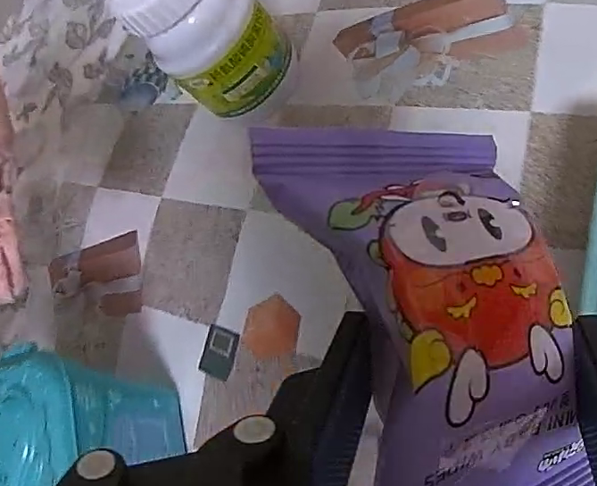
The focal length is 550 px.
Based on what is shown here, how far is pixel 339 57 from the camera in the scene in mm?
281

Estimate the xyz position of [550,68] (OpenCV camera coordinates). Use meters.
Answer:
(0.111, -0.078, 0.218)

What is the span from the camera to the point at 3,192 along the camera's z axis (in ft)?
0.520

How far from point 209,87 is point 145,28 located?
4.8 centimetres

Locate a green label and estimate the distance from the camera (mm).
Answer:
(244, 63), 253 mm

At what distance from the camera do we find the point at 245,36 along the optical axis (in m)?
0.245

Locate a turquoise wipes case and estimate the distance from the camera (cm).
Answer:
(36, 410), 19.3 cm

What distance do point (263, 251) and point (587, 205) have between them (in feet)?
0.493

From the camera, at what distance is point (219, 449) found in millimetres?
80

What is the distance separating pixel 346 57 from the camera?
0.279 metres

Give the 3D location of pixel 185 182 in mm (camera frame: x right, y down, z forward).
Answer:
(-66, -32, 309)

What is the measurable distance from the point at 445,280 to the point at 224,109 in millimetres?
208

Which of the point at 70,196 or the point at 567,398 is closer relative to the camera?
the point at 567,398

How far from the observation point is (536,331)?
9.3 cm

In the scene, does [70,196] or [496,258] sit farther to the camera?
[70,196]

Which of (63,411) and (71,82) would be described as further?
(71,82)

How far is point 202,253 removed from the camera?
287 mm

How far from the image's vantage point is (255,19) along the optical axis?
24.7cm

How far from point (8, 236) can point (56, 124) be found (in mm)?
280
